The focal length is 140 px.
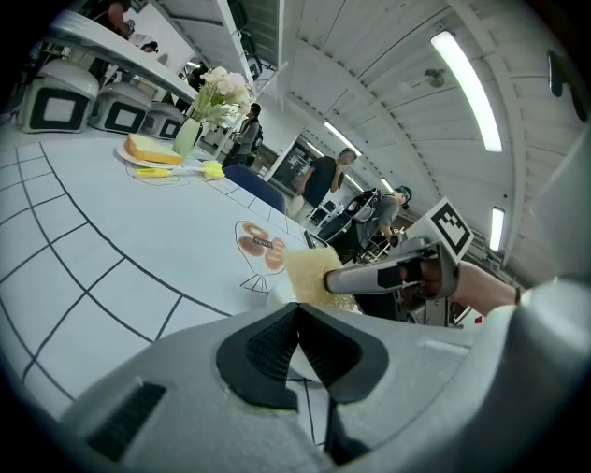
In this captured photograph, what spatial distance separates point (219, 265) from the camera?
6.65 inches

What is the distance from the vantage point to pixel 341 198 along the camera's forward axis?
4354mm

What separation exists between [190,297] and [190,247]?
7.2cm

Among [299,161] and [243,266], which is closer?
[243,266]

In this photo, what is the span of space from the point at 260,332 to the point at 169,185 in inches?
12.26

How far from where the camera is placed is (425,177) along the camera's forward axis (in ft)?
7.304

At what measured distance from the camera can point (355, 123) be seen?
2.632 m

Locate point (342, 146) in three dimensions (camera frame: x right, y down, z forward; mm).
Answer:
(1432, -2753, 3729)

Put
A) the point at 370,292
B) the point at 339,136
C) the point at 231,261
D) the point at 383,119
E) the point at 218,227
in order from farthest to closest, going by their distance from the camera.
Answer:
the point at 339,136 > the point at 383,119 > the point at 218,227 > the point at 231,261 > the point at 370,292

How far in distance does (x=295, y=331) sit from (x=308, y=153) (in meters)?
4.863

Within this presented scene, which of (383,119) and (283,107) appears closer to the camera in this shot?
(383,119)

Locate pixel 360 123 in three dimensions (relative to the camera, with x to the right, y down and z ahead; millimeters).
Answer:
(1480, -2582, 2528)

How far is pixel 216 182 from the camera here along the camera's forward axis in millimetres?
378

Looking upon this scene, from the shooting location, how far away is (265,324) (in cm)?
7.1

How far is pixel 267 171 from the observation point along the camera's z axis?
4397 mm

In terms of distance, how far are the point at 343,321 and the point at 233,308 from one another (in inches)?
4.60

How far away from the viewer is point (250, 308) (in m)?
0.150

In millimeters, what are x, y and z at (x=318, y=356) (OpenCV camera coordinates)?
(15, 82, 78)

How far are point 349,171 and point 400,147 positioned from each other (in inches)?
74.13

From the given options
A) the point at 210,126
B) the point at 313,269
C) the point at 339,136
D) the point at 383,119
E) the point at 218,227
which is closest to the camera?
the point at 313,269

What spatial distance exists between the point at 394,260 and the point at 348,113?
3842mm

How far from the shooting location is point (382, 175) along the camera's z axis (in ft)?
12.382

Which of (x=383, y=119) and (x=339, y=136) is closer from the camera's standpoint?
(x=383, y=119)
